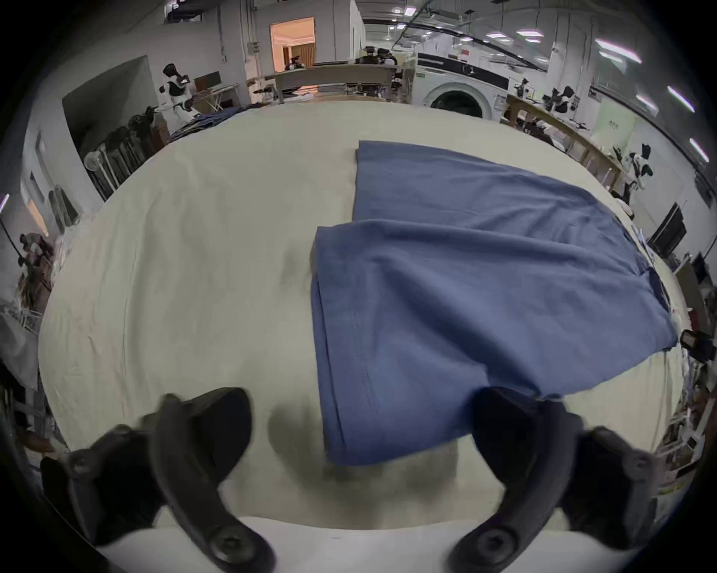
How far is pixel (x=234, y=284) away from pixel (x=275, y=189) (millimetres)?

I'd say 126 millimetres.

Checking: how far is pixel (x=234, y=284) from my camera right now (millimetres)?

Maybe 141 millimetres.

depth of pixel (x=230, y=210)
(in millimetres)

189 millimetres or so.

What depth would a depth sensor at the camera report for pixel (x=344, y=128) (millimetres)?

I'd say 340 millimetres.

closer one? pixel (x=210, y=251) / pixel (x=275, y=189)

Pixel (x=210, y=251), I think.

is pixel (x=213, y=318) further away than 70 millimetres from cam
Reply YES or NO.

YES.

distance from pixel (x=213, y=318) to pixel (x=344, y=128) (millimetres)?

Roughly 401 millimetres.

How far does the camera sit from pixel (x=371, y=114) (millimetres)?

431 millimetres, roughly.

